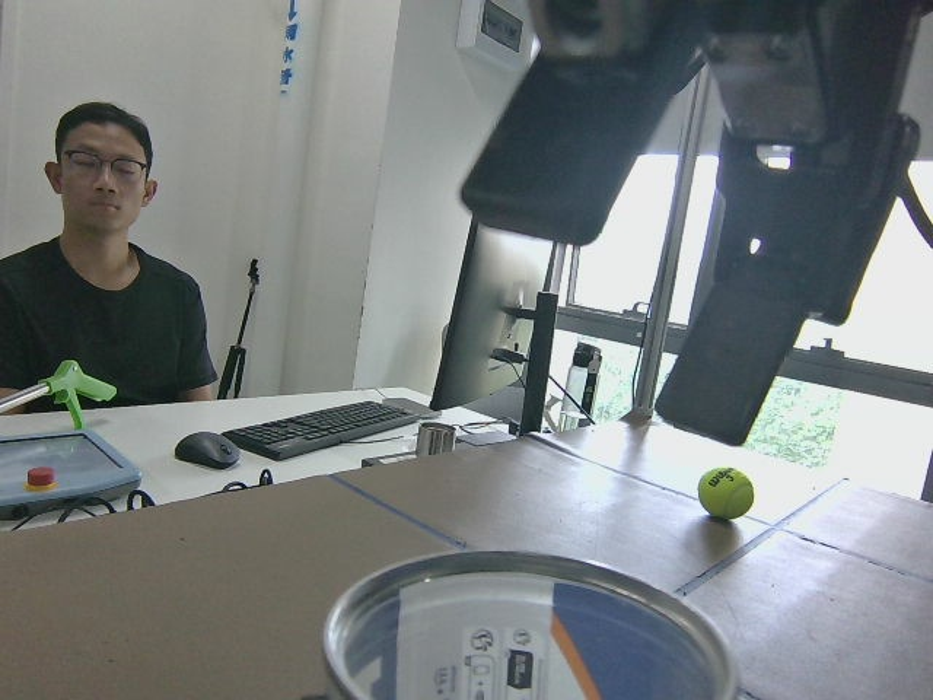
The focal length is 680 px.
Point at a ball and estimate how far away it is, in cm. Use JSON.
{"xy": [726, 492], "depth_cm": 83.2}
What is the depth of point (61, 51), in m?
2.176
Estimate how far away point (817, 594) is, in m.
0.672
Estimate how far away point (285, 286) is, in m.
2.666
